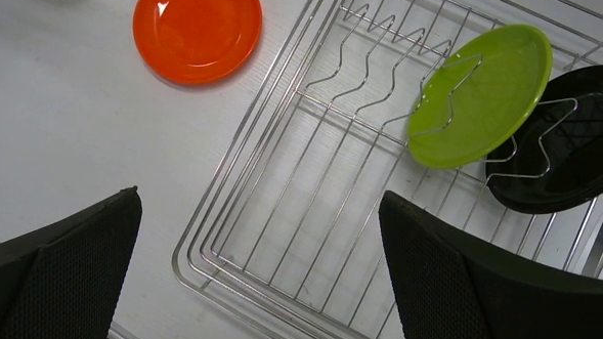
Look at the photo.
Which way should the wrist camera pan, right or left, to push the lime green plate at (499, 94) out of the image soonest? Left
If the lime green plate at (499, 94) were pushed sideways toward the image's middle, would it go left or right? Left
